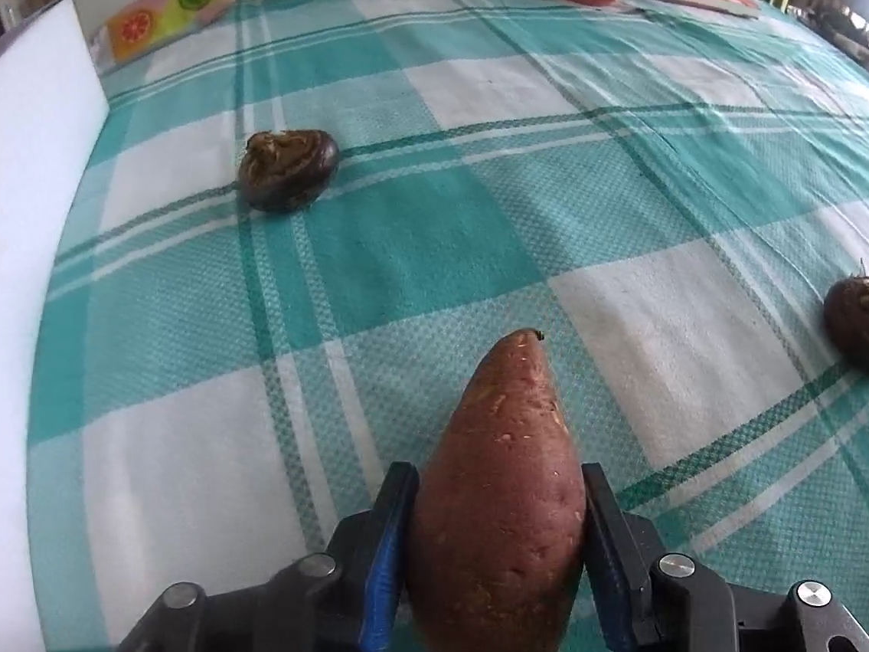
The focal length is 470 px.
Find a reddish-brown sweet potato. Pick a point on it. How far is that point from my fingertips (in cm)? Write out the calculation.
Where the fingertips would meet: at (492, 477), depth ≈ 13.1 cm
Reddish-brown sweet potato: at (499, 537), depth ≈ 8.5 cm
Ahead = object depth - fingertip depth = 8.5 - 13.1 = -4.6 cm
Right of the fingertips ≈ 0.2 cm
Down from the fingertips ≈ 0.0 cm
Total distance = √(ahead² + right² + down²) = √((-4.6)² + 0.2² + 0.0²) = 4.6 cm
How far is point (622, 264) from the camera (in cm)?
17.1
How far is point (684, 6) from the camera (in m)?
0.390
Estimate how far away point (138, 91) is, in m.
0.225
